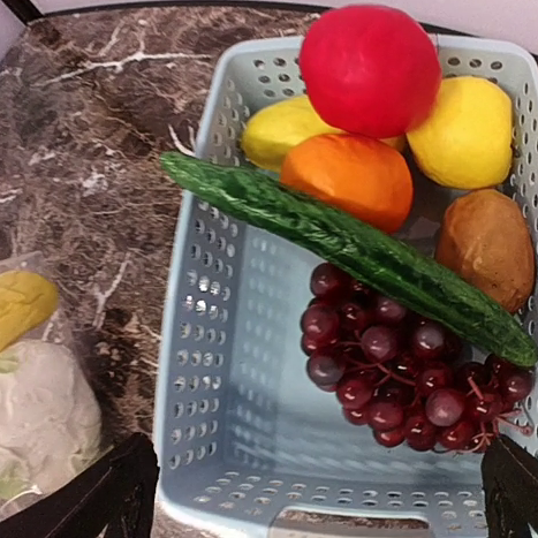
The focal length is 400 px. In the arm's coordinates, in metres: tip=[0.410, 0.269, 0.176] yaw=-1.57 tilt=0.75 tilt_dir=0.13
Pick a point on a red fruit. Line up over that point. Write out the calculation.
Red fruit: pixel (369, 65)
Where the gripper would land: (348, 417)
Offset right in the image ≈ 0.020 m
Offset up in the image ≈ 0.162 m
Image right, in the arm's axes = (cos(yaw), sin(yaw)) = (cos(-1.57), sin(-1.57)) = (0.001, -1.000)
Image up, in the arm's axes = (-sin(yaw), cos(yaw)) = (1.000, 0.001)
Move = offset right * image right + offset up * image up = 0.020 * (0.001, -1.000) + 0.162 * (1.000, 0.001) = (0.162, -0.020) m
Goal = tip + move = (0.410, 0.269) + (0.162, -0.020) = (0.572, 0.249) m
Length of the move = sqrt(0.162^2 + (-0.020)^2) = 0.163 m
Lined up already (within 0.02 m)? 0.163 >= 0.02, so no
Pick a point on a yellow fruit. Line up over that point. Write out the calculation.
Yellow fruit: pixel (461, 146)
Where the gripper would land: (348, 417)
Offset right in the image ≈ 0.072 m
Offset up in the image ≈ 0.148 m
Image right, in the arm's axes = (cos(yaw), sin(yaw)) = (cos(-1.57), sin(-1.57)) = (0.001, -1.000)
Image up, in the arm's axes = (-sin(yaw), cos(yaw)) = (1.000, 0.001)
Move = offset right * image right + offset up * image up = 0.072 * (0.001, -1.000) + 0.148 * (1.000, 0.001) = (0.148, -0.072) m
Goal = tip + move = (0.410, 0.269) + (0.148, -0.072) = (0.558, 0.197) m
Length of the move = sqrt(0.148^2 + (-0.072)^2) = 0.165 m
Lined up already (within 0.02 m)? 0.165 >= 0.02, so no
